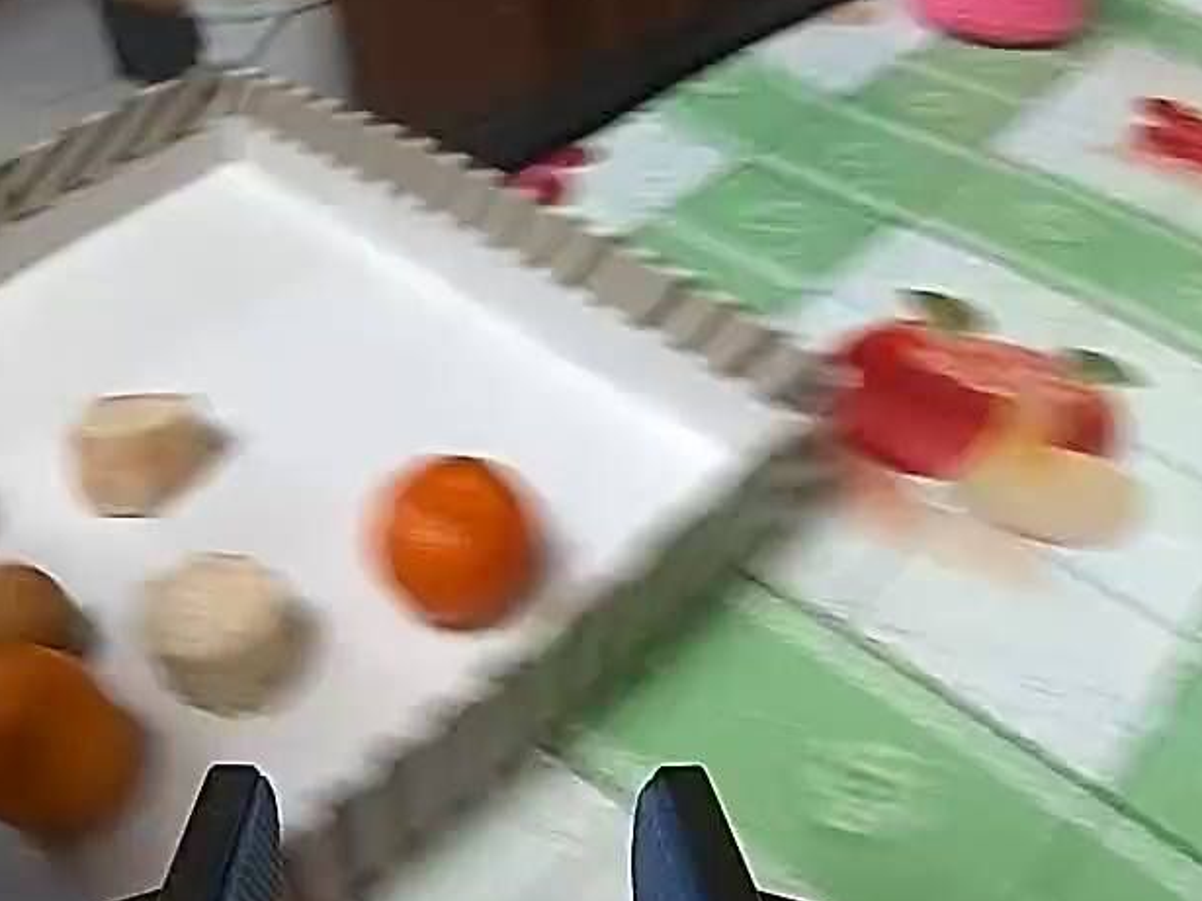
If this photo were rotated 180 degrees, which side of the orange at column 452, row 534 would the beige chunk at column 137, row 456 be on: left or right? Return JSON.
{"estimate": "right"}
From the camera's view, which way should the orange at column 452, row 534 not be slid if it is meant to get closer to the beige chunk sideways: right or left? Return JSON.
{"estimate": "right"}
